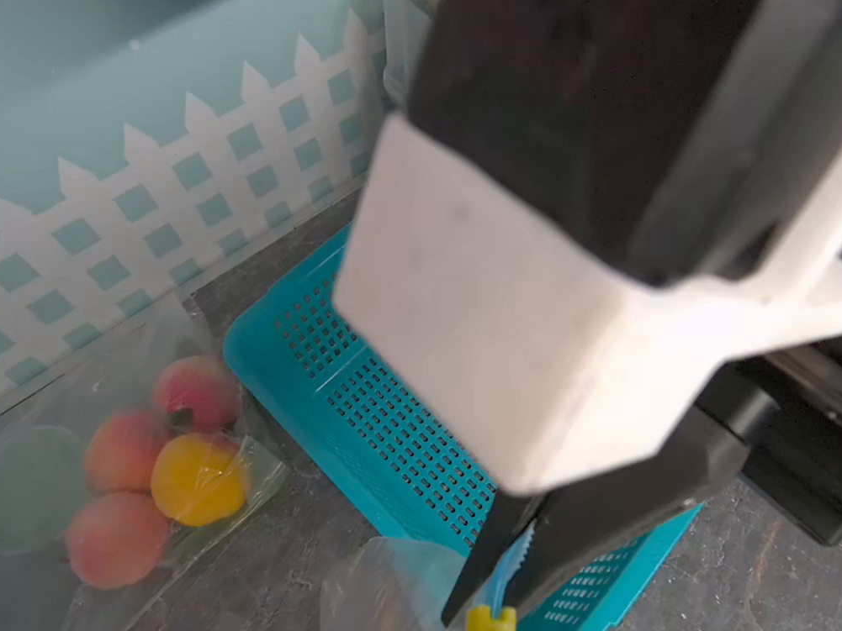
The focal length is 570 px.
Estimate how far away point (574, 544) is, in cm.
12.3
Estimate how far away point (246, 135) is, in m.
0.59
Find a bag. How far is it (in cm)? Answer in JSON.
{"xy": [111, 478], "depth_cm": 46.1}
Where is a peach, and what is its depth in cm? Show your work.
Location: (117, 538)
Edge pixels: (87, 504), (146, 577)
Span in pixels = √((146 - 87)² + (577 - 504)²) = 94 px
Actual span ≈ 7.0 cm
Depth = focal length × actual span / span in pixels = 570 × 7.0 / 94 = 42.4 cm
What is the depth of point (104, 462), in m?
0.47
